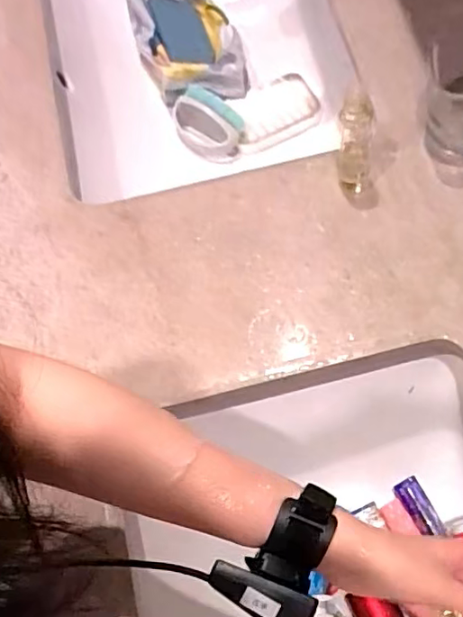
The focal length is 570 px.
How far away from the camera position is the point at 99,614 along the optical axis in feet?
1.347

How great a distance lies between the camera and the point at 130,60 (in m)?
1.030

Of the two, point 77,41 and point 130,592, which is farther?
point 77,41

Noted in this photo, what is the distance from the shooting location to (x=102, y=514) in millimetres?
441

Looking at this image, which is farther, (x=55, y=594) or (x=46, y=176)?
(x=46, y=176)

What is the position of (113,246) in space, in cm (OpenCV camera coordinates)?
(-10.6, -4.7, 60.7)

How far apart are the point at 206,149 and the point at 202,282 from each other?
412 millimetres

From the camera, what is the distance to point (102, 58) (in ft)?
3.443

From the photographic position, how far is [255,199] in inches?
24.00

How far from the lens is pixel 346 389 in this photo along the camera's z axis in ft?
1.802

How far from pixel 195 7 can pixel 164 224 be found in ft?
1.826

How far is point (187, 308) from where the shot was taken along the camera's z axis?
54.4 cm

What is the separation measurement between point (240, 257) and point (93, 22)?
24.00 inches

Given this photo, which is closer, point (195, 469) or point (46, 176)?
point (195, 469)

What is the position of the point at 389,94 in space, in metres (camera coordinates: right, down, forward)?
(0.174, -0.215, 0.680)

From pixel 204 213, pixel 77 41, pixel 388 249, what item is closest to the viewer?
pixel 388 249

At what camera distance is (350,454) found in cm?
57.0

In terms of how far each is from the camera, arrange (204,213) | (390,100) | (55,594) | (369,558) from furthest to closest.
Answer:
(390,100) → (204,213) → (55,594) → (369,558)

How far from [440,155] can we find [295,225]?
162 millimetres

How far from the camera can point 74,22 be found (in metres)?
1.049

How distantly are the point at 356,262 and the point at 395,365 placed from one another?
0.101m

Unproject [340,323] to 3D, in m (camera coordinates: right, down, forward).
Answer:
(0.098, 0.017, 0.518)

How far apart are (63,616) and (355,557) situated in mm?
239
